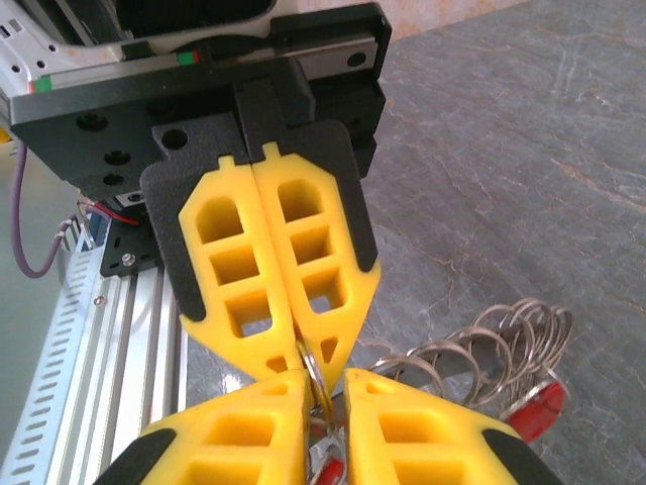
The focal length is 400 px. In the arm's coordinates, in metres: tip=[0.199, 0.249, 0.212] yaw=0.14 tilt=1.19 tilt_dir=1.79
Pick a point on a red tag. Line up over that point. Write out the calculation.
Red tag: at (543, 411)
Spot straight below the gripper: (334, 400)
Offset right in the picture ≈ 0.063 m
Offset up in the picture ≈ 0.009 m (measured in the arm's xy plane; from this camera angle, the point appears below the landing spot)
Picture right, in the arm's axes = (cos(yaw), sin(yaw)) = (cos(0.14), sin(0.14)) = (0.990, 0.140)
Picture up, in the arm's axes = (-sin(yaw), cos(yaw)) = (-0.140, 0.990)
Move = offset right × picture right + offset up × picture up = 0.063 × (0.990, 0.140) + 0.009 × (-0.140, 0.990) = (0.061, 0.018) m
Goal = tip + move = (0.199, 0.249) + (0.061, 0.018) = (0.260, 0.267) m
Distance to move = √(0.061² + 0.018²) = 0.064 m
Lined up to begin with (within 0.02 m)? 0.064 ≥ 0.02, so no
